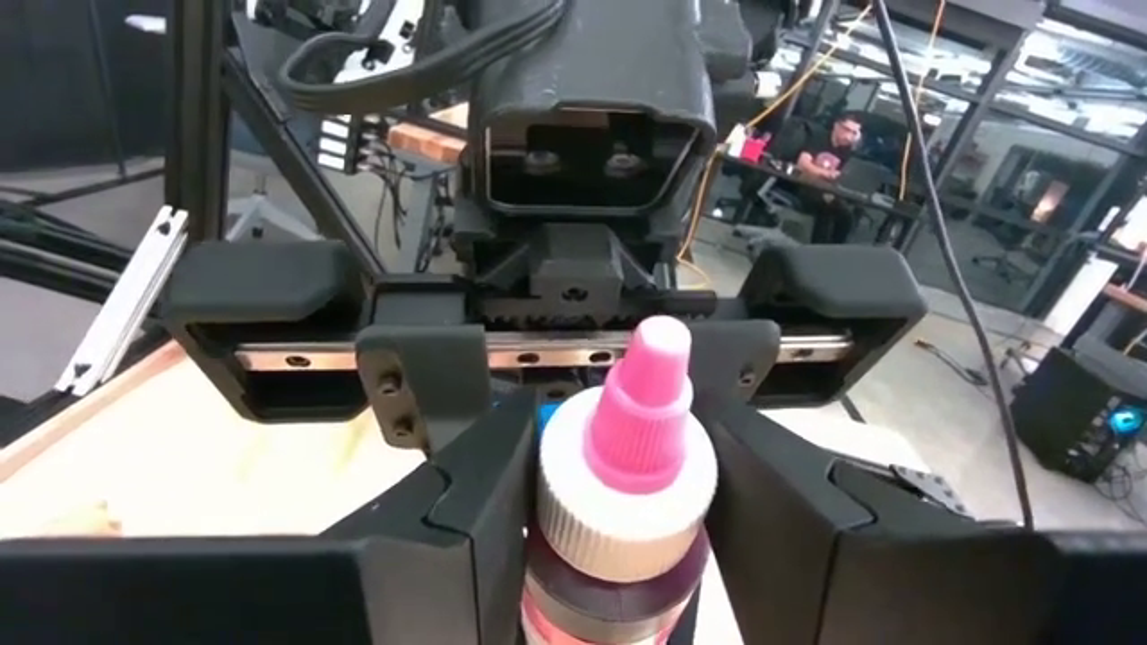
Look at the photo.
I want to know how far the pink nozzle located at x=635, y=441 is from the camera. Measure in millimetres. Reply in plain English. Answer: About 77 millimetres.
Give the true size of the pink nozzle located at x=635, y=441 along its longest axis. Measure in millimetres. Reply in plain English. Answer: I make the pink nozzle located at x=635, y=441 about 24 millimetres.
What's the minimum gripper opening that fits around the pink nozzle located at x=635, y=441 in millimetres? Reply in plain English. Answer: 11 millimetres
